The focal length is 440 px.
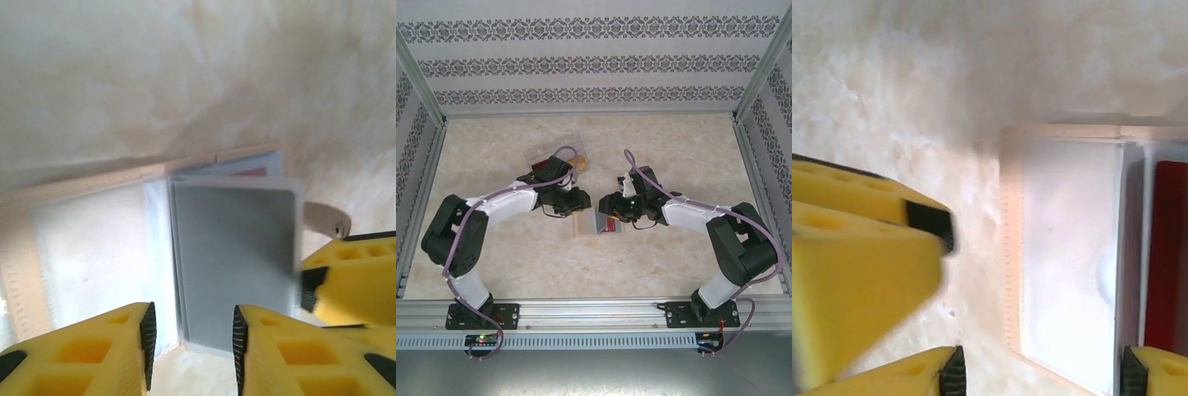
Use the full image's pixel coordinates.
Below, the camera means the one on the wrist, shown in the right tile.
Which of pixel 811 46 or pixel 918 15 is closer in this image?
pixel 918 15

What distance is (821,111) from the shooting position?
0.421 m

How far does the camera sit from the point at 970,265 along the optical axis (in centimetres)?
23.7

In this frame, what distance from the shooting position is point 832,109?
1.292ft

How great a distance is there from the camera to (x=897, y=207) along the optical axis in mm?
139

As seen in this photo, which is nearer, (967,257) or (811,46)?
(967,257)

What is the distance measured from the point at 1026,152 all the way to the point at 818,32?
299 mm

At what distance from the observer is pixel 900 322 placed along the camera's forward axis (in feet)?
0.353

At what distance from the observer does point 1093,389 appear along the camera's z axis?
0.559 feet

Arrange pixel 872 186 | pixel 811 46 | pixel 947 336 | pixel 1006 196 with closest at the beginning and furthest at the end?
pixel 872 186
pixel 1006 196
pixel 947 336
pixel 811 46

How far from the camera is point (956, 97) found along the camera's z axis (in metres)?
0.230

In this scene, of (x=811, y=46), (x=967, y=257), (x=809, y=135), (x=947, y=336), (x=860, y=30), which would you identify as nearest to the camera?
(x=967, y=257)

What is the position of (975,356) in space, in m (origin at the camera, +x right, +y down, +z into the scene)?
(-0.008, 0.087, 0.243)

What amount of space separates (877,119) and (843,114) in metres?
0.072

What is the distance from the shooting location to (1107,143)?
15.1cm

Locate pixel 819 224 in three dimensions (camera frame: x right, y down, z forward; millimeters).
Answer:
(-40, 6, 108)

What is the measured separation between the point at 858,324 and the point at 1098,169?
0.096 meters

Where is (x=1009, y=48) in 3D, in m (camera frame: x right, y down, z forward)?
(0.008, -0.065, 0.190)

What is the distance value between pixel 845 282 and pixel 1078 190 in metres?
0.096

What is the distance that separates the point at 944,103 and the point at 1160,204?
146 mm

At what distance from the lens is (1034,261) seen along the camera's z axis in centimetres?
19.2

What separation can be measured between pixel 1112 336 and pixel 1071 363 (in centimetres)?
3.0

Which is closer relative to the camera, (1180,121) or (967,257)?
(1180,121)
